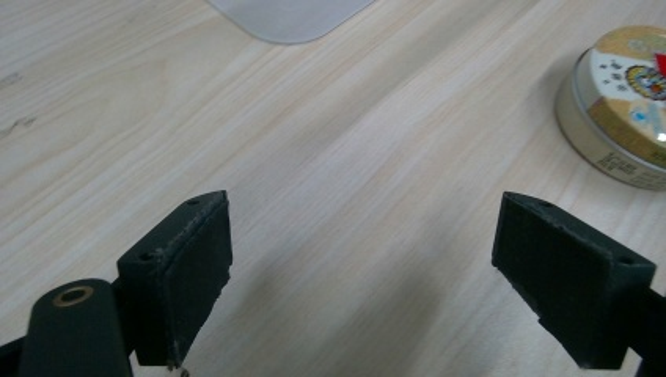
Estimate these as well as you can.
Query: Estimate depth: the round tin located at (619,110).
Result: Maybe 12.6 cm.
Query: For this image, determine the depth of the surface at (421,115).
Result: Somewhere near 15.3 cm.
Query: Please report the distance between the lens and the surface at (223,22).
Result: I'd say 17.2 cm.
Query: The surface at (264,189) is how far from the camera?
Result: 13.5 cm, roughly.
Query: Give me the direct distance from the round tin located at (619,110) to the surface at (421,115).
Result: Approximately 7.3 cm.
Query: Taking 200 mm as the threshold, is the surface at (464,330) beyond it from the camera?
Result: nope
